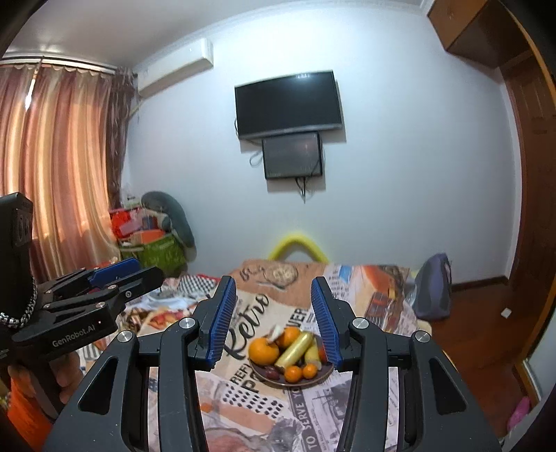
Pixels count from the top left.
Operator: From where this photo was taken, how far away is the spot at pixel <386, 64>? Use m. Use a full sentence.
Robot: The spot at pixel <386, 64> has a depth from the camera of 1.045 m.
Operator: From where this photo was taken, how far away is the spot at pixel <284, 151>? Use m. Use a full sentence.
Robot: The spot at pixel <284, 151> has a depth from the camera of 1.361 m.
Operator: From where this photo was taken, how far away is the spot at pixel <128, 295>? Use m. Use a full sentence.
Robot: The spot at pixel <128, 295> has a depth from the camera of 0.126 m.
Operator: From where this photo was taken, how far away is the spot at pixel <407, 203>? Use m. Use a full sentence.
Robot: The spot at pixel <407, 203> has a depth from the camera of 1.280 m.
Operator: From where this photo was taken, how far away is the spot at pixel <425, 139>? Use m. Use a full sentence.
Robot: The spot at pixel <425, 139> has a depth from the camera of 1.124 m.
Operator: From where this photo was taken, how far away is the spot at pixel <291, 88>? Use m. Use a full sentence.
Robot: The spot at pixel <291, 88> has a depth from the camera of 1.237 m.
